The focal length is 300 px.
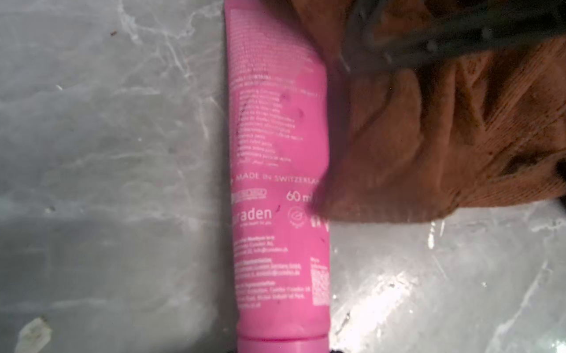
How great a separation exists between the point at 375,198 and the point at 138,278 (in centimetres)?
8.5

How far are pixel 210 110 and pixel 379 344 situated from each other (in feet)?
0.355

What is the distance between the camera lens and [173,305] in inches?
3.90

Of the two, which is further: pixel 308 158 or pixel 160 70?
pixel 160 70

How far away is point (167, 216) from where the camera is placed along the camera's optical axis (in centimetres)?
10.7

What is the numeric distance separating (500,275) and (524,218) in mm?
32

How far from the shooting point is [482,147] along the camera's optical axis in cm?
13.2

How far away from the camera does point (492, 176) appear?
130 mm

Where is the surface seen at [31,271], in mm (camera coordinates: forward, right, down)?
(95, -80, 29)

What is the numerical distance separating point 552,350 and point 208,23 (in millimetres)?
201

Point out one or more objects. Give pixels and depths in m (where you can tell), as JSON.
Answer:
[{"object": "marble counter", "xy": [40, 117], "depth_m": 0.108}, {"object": "pale flake", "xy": [31, 339], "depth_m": 0.090}, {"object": "bunched brown cloth", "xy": [453, 131]}]

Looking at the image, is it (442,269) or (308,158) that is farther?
(442,269)

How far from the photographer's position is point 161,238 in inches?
4.10

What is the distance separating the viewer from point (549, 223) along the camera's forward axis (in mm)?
139

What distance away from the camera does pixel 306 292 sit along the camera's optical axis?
8.6 cm

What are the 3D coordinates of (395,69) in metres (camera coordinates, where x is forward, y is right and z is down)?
(0.105, 0.039, -0.035)

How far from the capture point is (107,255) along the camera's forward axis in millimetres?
100
